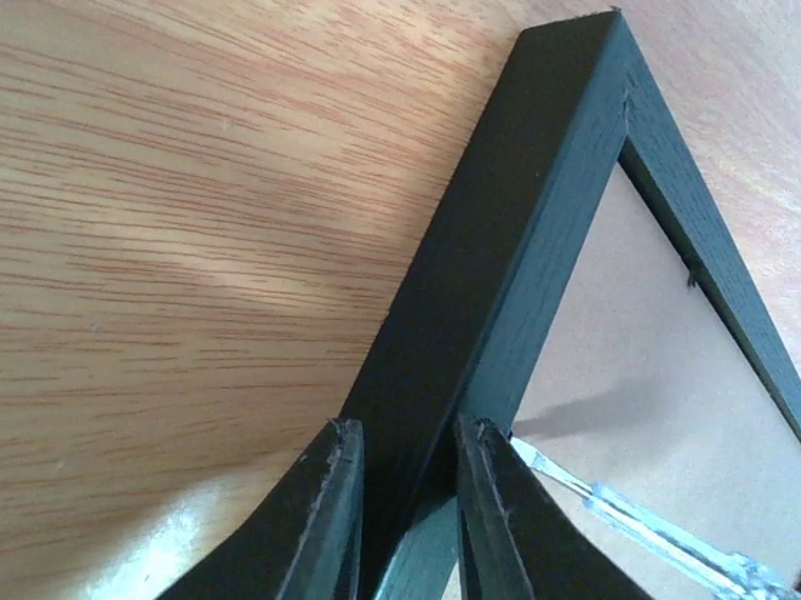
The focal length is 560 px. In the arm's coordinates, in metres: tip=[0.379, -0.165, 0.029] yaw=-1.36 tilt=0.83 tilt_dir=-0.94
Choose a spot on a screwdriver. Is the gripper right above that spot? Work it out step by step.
Screwdriver: at (733, 577)
Spot straight below the gripper: (410, 451)
Offset right in the picture ≈ 0.056 m
Offset up in the picture ≈ -0.034 m
Picture right, in the arm's axes = (cos(yaw), sin(yaw)) = (cos(-1.36), sin(-1.36)) = (0.209, -0.978)
Picture up, in the arm's axes = (-sin(yaw), cos(yaw)) = (0.978, 0.209)
Move = offset right × picture right + offset up × picture up = 0.056 × (0.209, -0.978) + (-0.034) × (0.978, 0.209) = (-0.022, -0.062) m
Goal = tip + move = (0.379, -0.165) + (-0.022, -0.062) = (0.357, -0.227) m
Length of the move = √((-0.022)² + (-0.062)²) = 0.066 m
Lined up (within 0.02 m)? 0.066 ≥ 0.02, so no
